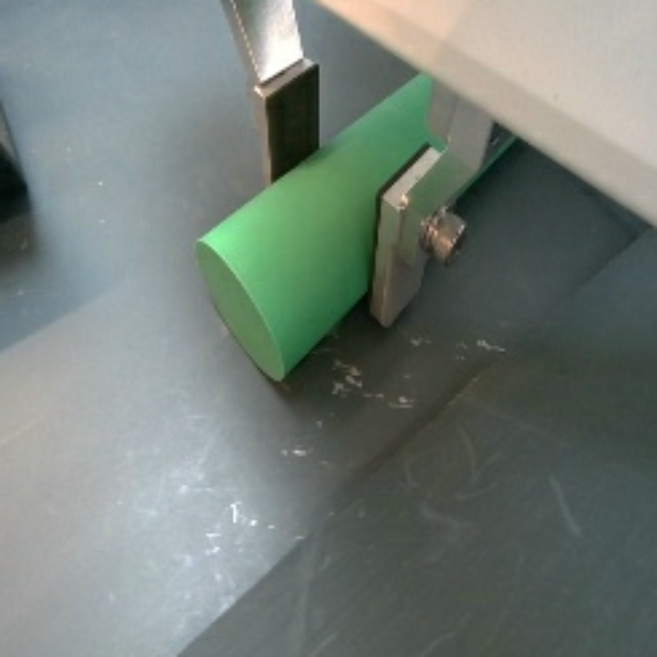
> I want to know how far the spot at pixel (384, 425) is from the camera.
Around 129 millimeters
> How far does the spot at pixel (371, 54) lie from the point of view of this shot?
Around 214 millimeters
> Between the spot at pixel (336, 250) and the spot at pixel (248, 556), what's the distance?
Around 69 millimeters
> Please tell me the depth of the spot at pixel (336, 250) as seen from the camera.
Around 125 millimeters
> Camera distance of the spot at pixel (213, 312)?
Around 142 millimeters
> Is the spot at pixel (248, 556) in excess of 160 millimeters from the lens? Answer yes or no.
No
